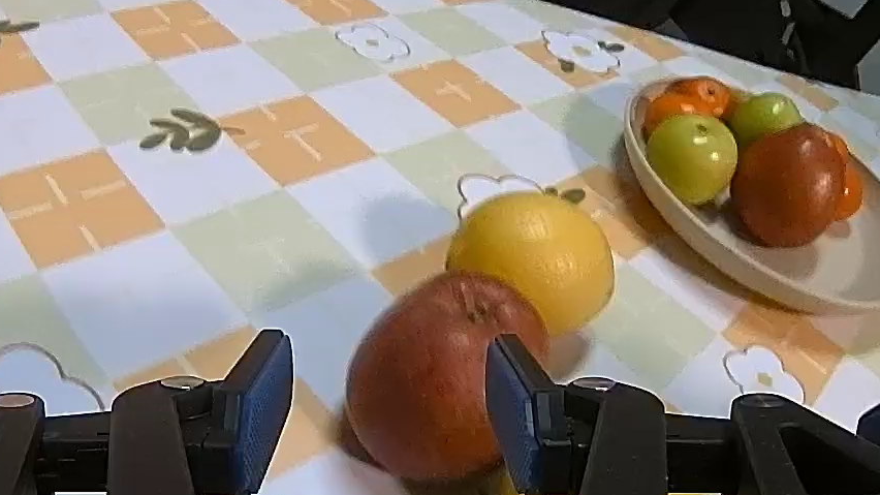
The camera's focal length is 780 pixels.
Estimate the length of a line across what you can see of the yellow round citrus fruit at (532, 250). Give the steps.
True size ≈ 6.0 cm
Edges: (469, 211), (610, 298)
Size in pixels = √((610 − 469)² + (298 − 211)²) = 166 px
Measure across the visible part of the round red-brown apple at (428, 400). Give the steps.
True size ≈ 6.5 cm
Edges: (393, 473), (489, 276)
Size in pixels = √((489 − 393)² + (473 − 276)²) = 219 px
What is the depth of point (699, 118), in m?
0.37
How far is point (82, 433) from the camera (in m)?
0.09
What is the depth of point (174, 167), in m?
0.32
